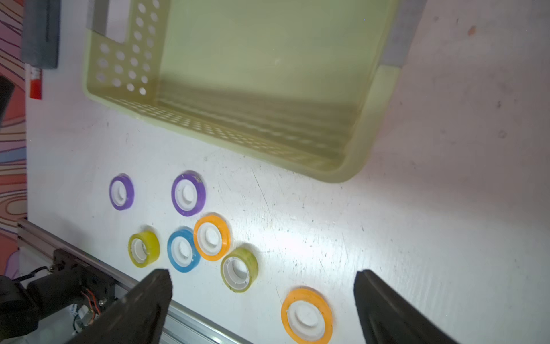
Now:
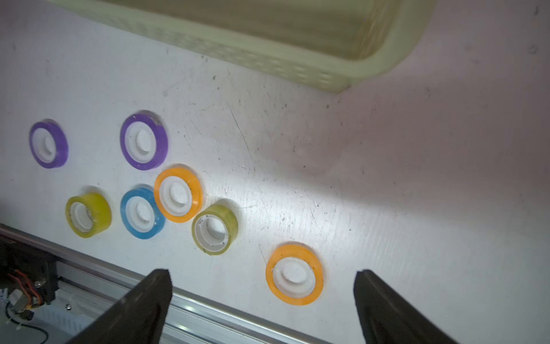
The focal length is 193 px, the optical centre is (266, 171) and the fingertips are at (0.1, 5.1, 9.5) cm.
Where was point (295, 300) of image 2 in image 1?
[307, 342]
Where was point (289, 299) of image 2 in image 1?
[302, 341]
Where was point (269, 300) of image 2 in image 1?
[285, 340]
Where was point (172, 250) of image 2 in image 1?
[204, 283]
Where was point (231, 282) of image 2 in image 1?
[251, 318]
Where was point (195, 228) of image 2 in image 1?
[223, 267]
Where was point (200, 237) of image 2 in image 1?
[227, 275]
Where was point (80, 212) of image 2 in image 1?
[138, 246]
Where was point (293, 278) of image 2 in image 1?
[305, 320]
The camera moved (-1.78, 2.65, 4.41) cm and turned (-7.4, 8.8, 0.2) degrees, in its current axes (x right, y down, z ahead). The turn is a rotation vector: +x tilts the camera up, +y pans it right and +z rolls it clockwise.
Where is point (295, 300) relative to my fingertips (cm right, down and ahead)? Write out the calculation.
Same point in image 1: (307, 342)
Lens distortion: small
With the camera's turn undone = (307, 342) rotated by (7.4, -8.8, -0.2) degrees = (275, 299)
Shift in x = 275 - 295 = -20 px
Pixels from centre = 275 - 266 = 9 px
Depth = (focal length * move right - pixels from centre * move ahead) / shift = (193 * (-1.78) - 9 * 4.41) / (-20) = (-343.54 - 39.69) / (-20) = -383.23 / (-20) = 19.2 cm
Right of the camera ~ 2.9 cm
Down from the camera ~ 12.0 cm
Offset = (right, down, depth) - fingertips = (2.9, 12.0, 19.2) - (0.1, 5.1, 9.5) = (2.8, 6.9, 9.7) cm
Is that point where the fingertips would close? no
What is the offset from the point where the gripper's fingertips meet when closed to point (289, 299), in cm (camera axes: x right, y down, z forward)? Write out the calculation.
Same point in image 1: (302, 341)
Lens distortion: small
With the camera's turn undone = (302, 341) rotated by (7.4, -8.8, -0.2) degrees = (270, 299)
Shift in x = 270 - 289 = -19 px
Pixels from centre = 270 - 266 = 4 px
Depth = (focal length * move right - pixels from centre * move ahead) / shift = (193 * (-1.78) - 4 * 4.41) / (-19) = (-343.54 - 17.64) / (-19) = -361.18 / (-19) = 19.0 cm
Right of the camera ~ 2.3 cm
Down from the camera ~ 11.7 cm
Offset = (right, down, depth) - fingertips = (2.3, 11.7, 19.0) - (0.1, 5.1, 9.5) = (2.2, 6.6, 9.5) cm
Is that point where the fingertips would close? no
